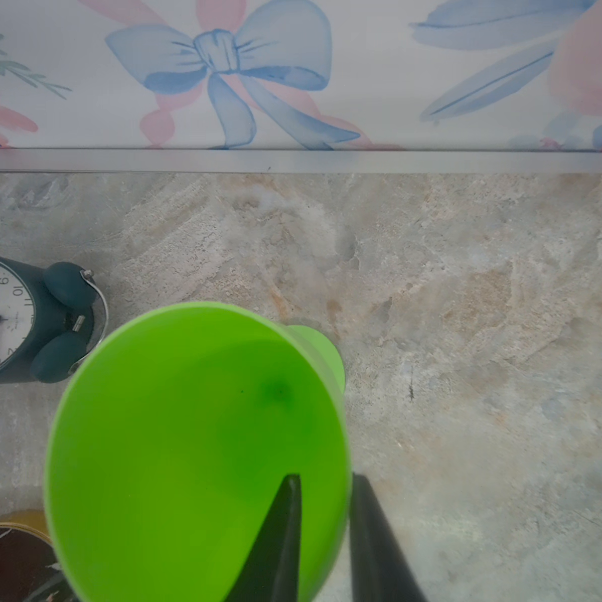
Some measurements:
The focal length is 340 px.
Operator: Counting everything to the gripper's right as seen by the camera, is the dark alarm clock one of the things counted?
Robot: no
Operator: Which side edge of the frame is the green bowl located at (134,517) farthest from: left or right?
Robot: right
